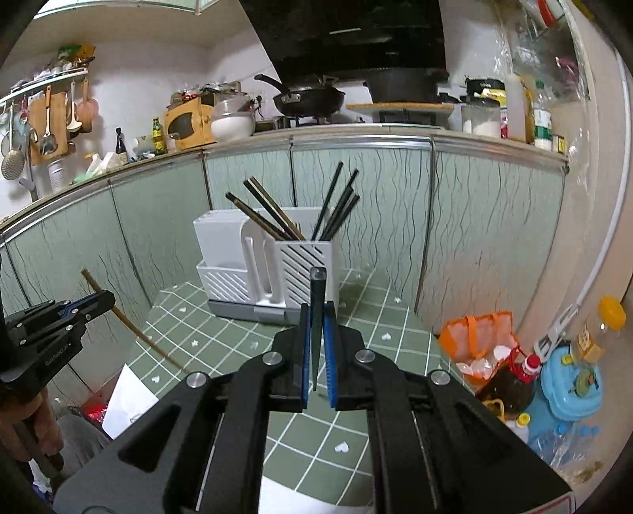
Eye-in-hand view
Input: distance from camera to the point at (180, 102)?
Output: 107.2 centimetres
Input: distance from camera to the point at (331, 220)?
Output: 30.2 centimetres
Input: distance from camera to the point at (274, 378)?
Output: 7.3 centimetres
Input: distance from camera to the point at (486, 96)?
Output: 58.9 centimetres
